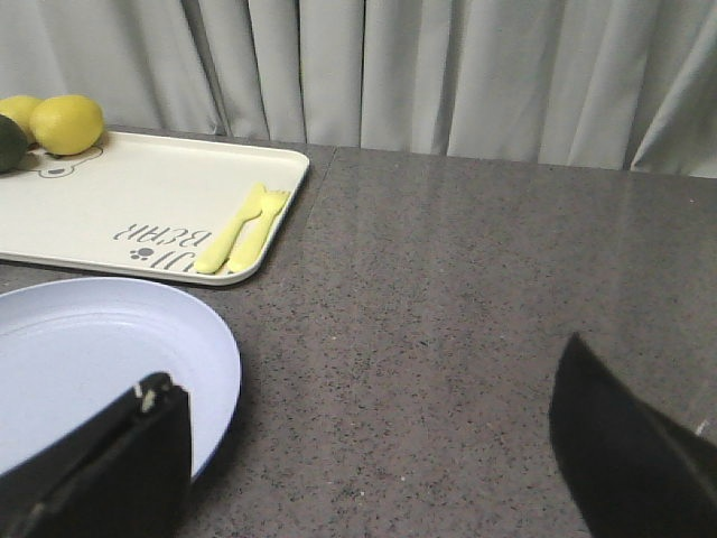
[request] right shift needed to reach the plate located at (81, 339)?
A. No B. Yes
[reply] A
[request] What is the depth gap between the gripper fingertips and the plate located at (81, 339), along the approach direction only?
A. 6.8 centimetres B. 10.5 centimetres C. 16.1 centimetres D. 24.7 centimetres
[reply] D
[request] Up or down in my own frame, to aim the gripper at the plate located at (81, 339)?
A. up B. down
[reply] B
